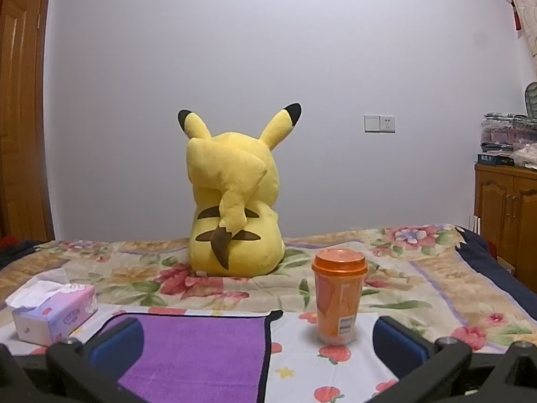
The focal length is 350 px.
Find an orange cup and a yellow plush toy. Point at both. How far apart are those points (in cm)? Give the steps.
Orange cup: at (340, 270), depth ≈ 47.5 cm
Yellow plush toy: at (236, 238), depth ≈ 82.7 cm
Difference in the image plane ≈ 17.7 cm
Depth difference = 82.7 − 47.5 = 35.2 cm
Total distance = √(difference in the image plane² + depth difference²) = √(17.7² + 35.2²) = 39.4 cm
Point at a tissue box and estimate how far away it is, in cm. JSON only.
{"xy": [48, 323], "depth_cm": 47.5}
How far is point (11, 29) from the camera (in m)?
1.35
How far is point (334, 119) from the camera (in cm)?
174.0
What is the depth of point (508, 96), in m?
1.57
